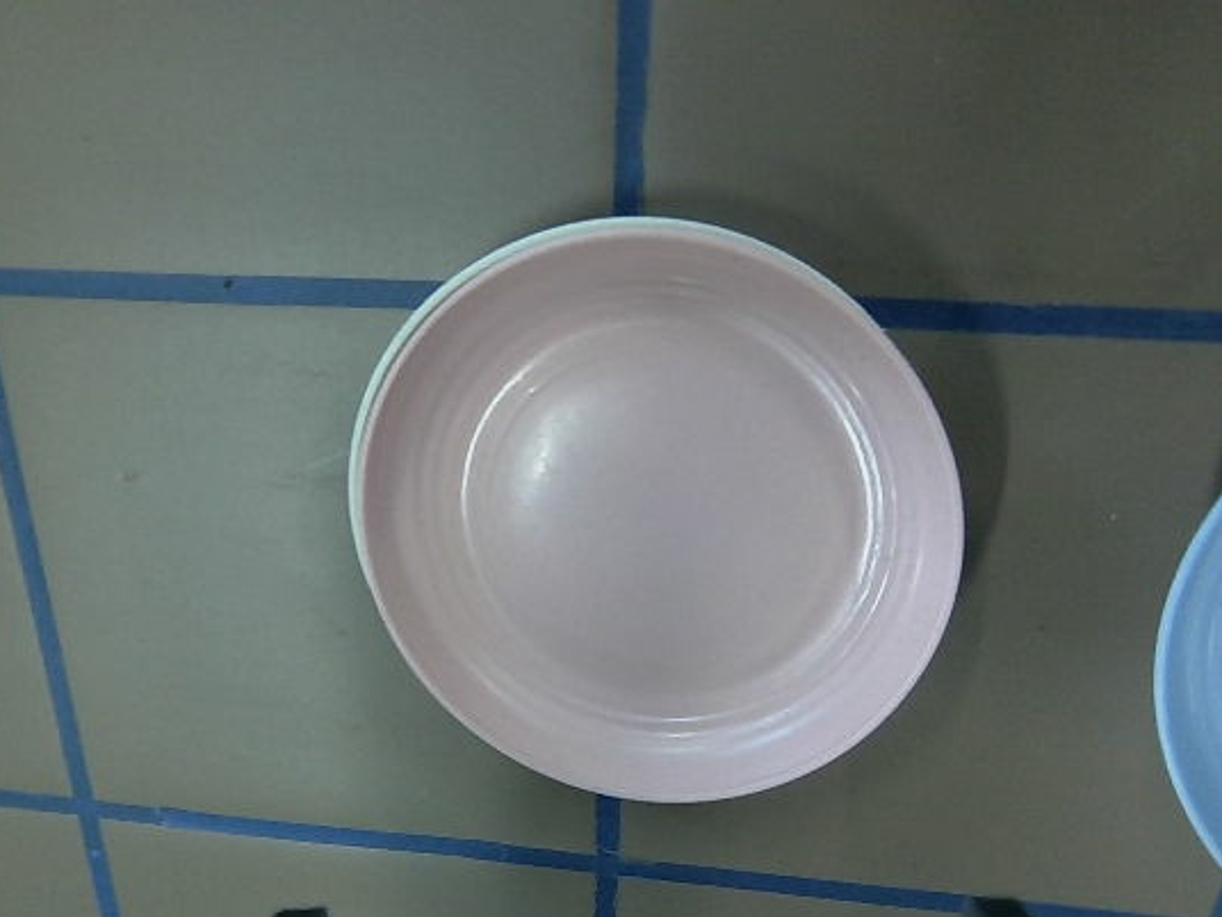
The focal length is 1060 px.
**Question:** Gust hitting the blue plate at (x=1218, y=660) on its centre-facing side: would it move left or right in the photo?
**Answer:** Right.

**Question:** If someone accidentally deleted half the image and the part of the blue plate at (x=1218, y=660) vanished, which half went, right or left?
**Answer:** Right.

